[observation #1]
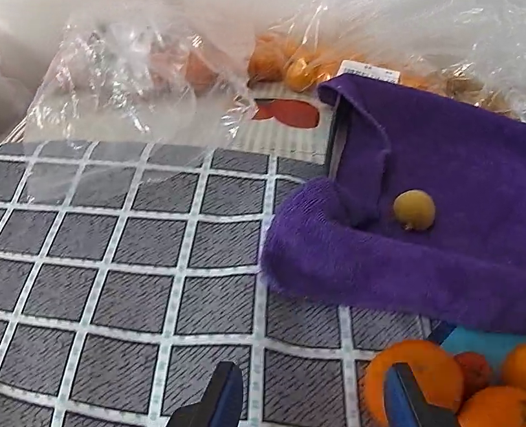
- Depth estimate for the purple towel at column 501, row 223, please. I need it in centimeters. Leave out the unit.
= 24
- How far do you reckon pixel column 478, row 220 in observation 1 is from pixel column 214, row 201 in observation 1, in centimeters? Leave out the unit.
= 17
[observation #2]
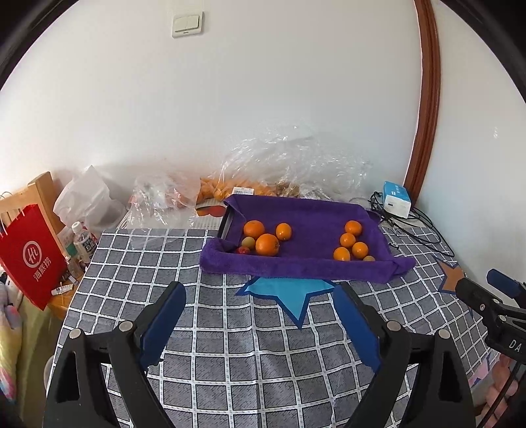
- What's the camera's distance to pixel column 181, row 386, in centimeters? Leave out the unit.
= 17
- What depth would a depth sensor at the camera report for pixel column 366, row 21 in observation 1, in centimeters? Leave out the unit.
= 37
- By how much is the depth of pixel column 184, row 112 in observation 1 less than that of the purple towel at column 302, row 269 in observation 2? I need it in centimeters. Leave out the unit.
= 4
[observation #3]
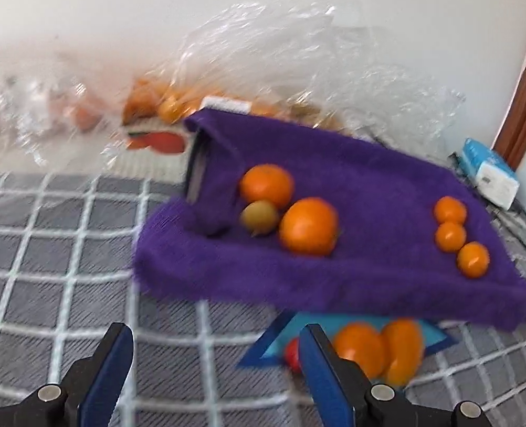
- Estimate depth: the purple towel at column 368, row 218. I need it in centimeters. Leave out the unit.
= 29
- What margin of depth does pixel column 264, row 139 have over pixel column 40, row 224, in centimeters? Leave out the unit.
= 14
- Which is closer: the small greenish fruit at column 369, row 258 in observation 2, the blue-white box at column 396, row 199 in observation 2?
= small greenish fruit
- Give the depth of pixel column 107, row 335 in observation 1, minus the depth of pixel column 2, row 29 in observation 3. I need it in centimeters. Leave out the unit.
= -13
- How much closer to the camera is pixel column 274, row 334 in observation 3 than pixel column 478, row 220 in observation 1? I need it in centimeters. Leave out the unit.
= 6
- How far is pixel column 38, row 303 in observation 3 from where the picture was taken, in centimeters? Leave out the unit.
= 15
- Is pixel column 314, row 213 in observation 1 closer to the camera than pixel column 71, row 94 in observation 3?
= yes
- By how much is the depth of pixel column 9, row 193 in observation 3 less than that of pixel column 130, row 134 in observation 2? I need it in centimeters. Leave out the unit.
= 28
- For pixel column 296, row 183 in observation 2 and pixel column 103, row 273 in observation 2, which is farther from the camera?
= pixel column 296, row 183 in observation 2
